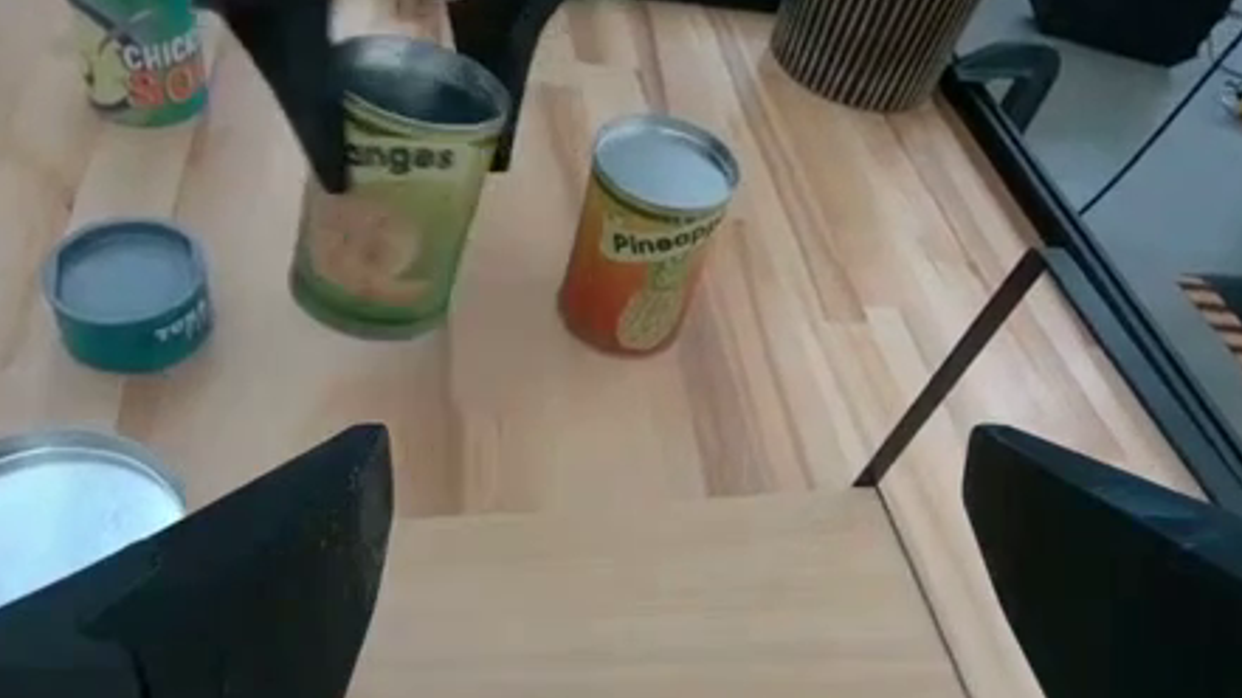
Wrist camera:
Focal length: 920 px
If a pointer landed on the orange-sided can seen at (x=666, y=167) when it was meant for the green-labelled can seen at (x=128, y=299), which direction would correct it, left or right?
left

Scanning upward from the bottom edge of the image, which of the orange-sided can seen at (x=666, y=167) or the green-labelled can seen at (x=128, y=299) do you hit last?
the orange-sided can

